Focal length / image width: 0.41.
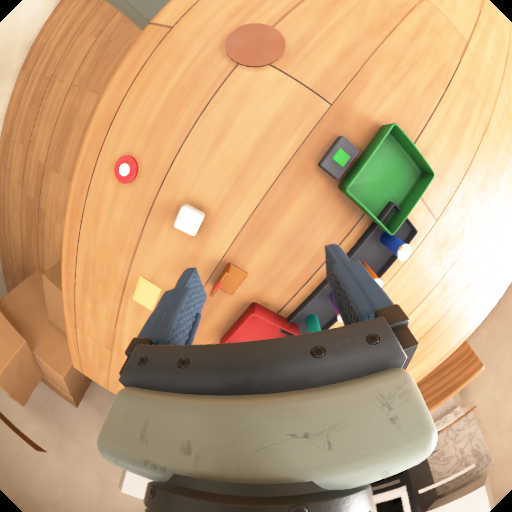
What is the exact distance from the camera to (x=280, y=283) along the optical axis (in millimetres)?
346

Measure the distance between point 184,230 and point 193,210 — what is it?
0.03 meters

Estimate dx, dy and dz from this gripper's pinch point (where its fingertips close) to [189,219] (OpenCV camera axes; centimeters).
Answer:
(-9.7, -6.3, 12.6)

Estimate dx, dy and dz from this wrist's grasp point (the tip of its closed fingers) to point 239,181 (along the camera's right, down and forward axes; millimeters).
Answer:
(-27, -116, 123)

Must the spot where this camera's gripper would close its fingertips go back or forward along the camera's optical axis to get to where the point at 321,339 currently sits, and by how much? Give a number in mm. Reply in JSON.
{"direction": "back", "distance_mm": 94}

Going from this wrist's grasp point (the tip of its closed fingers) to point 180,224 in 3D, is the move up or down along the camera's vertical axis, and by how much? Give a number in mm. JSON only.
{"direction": "up", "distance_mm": 57}

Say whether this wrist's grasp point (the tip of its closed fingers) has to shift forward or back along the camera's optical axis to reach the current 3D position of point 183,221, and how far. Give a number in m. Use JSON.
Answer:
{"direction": "forward", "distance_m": 0.126}

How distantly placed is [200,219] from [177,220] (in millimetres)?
34

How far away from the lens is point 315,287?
1.141ft

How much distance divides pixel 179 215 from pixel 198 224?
0.099ft

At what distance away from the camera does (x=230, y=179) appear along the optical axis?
0.28 metres

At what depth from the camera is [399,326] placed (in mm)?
64

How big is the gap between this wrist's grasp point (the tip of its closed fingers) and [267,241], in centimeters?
16.5

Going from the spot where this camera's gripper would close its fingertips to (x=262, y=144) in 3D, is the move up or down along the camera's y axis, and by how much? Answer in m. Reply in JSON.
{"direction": "up", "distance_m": 0.162}

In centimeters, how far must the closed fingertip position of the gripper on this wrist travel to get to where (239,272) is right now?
18.4

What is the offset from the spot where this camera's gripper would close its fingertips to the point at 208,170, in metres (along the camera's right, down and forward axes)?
(-0.071, -0.132, 0.117)

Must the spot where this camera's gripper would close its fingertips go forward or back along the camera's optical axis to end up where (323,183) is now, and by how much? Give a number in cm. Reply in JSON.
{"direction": "forward", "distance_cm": 12.0}

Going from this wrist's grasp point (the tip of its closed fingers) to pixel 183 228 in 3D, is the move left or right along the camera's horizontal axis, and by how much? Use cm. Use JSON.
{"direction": "left", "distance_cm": 10.8}

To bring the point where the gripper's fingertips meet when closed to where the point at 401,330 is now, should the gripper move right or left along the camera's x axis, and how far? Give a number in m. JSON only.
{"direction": "right", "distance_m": 0.051}

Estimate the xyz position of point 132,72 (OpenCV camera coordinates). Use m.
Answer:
(-0.192, -0.286, 0.193)
